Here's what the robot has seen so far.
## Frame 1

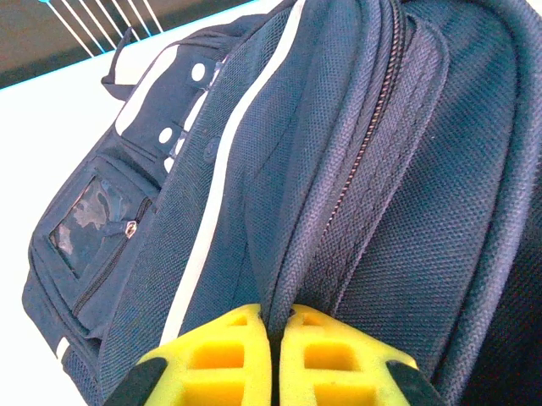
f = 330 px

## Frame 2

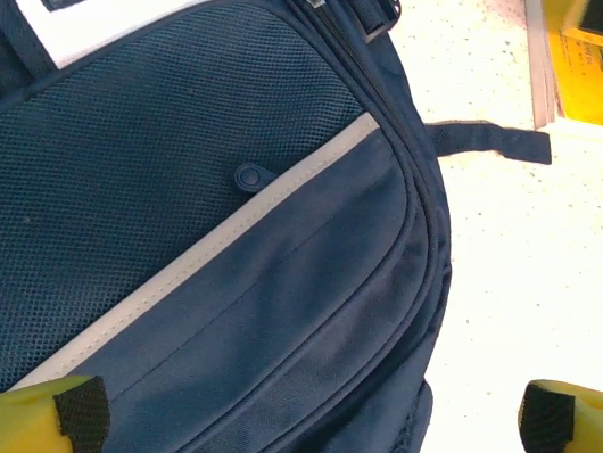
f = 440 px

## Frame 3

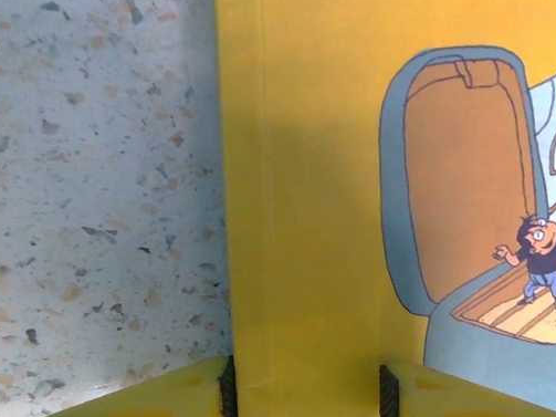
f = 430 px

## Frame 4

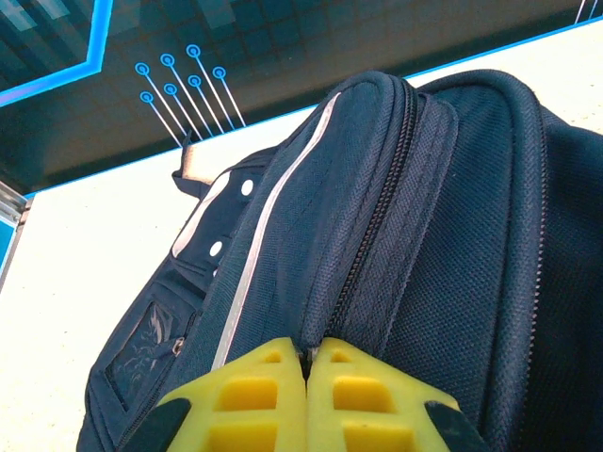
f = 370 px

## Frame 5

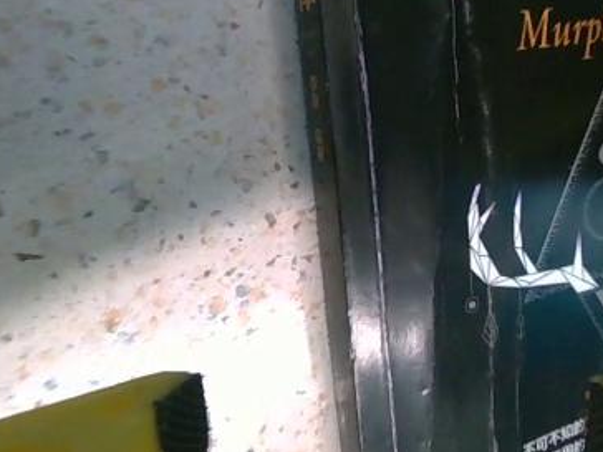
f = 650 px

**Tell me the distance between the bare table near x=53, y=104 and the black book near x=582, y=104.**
roughly 11.3 cm

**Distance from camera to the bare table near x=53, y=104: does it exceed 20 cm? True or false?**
false

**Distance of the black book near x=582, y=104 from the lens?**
roughly 14.4 cm

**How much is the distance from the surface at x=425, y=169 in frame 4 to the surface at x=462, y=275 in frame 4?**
roughly 3.0 cm

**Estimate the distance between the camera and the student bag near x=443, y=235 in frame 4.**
roughly 9.6 cm

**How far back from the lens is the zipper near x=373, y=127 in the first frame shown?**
roughly 8.5 cm

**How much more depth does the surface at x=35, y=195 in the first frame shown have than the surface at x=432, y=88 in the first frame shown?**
roughly 31.6 cm

